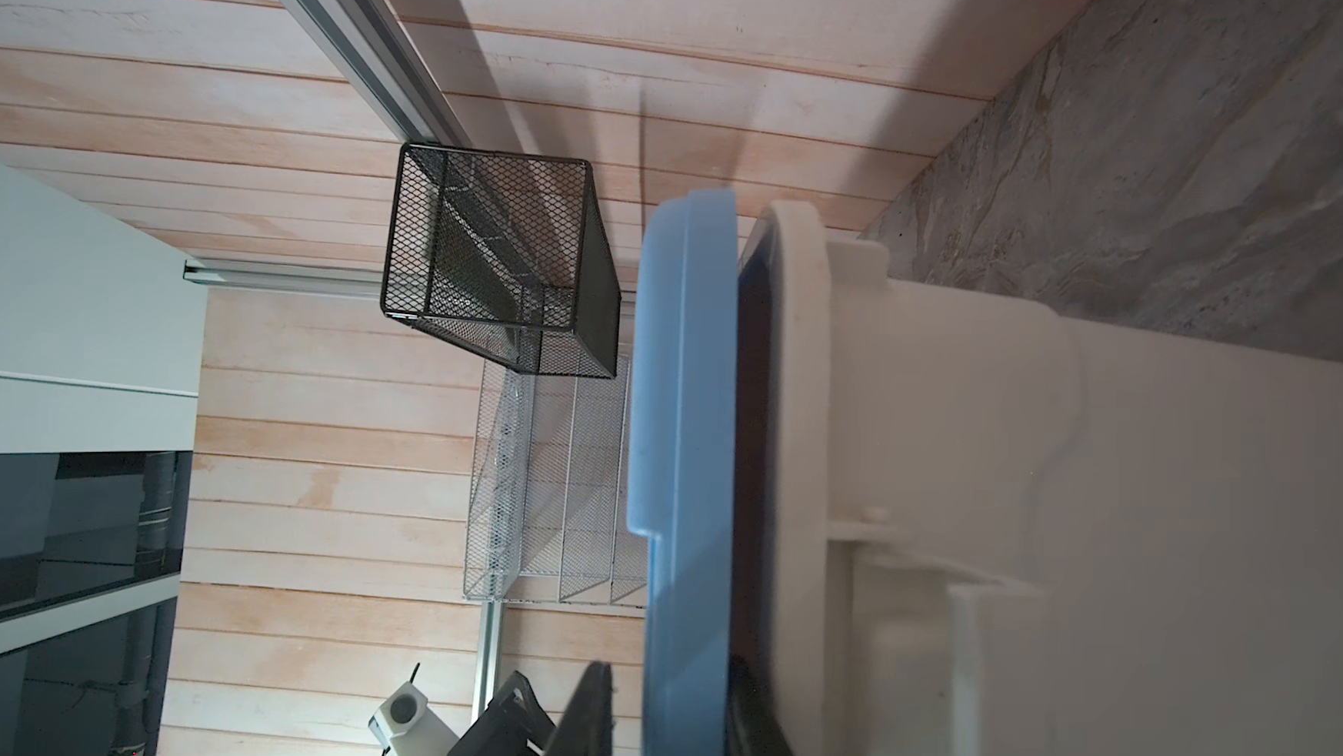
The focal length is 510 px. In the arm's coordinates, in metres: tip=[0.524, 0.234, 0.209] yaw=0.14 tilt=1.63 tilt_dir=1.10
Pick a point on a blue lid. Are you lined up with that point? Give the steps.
Blue lid: pixel (681, 454)
Where the gripper would land if it went straight down: right of the picture
Offset right in the picture ≈ 0.039 m (measured in the arm's xy plane; from this camera angle, the point appears left of the landing spot)
Offset up in the picture ≈ -0.022 m
Picture right, in the arm's axes = (cos(yaw), sin(yaw)) = (cos(0.14), sin(0.14)) = (0.990, 0.140)
Picture up, in the arm's axes = (-sin(yaw), cos(yaw)) = (-0.140, 0.990)
Move = offset right * picture right + offset up * picture up = 0.039 * (0.990, 0.140) + (-0.022) * (-0.140, 0.990) = (0.042, -0.016) m
Target = tip + move = (0.524, 0.234) + (0.042, -0.016) = (0.566, 0.218) m
Distance to move = sqrt(0.042^2 + (-0.016)^2) = 0.045 m
Lined up (within 0.02 m)? 0.045 >= 0.02, so no
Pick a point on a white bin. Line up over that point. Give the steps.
White bin: pixel (1101, 547)
Where the gripper would land if it went straight down: right of the picture
Offset right in the picture ≈ 0.031 m (measured in the arm's xy plane; from this camera angle, the point appears left of the landing spot)
Offset up in the picture ≈ 0.008 m
Picture right, in the arm's axes = (cos(yaw), sin(yaw)) = (cos(0.14), sin(0.14)) = (0.990, 0.140)
Picture up, in the arm's axes = (-sin(yaw), cos(yaw)) = (-0.140, 0.990)
Move = offset right * picture right + offset up * picture up = 0.031 * (0.990, 0.140) + 0.008 * (-0.140, 0.990) = (0.030, 0.012) m
Target = tip + move = (0.524, 0.234) + (0.030, 0.012) = (0.554, 0.246) m
Distance to move = sqrt(0.030^2 + 0.012^2) = 0.032 m
Lined up to begin with (within 0.02 m)? 0.032 >= 0.02, so no
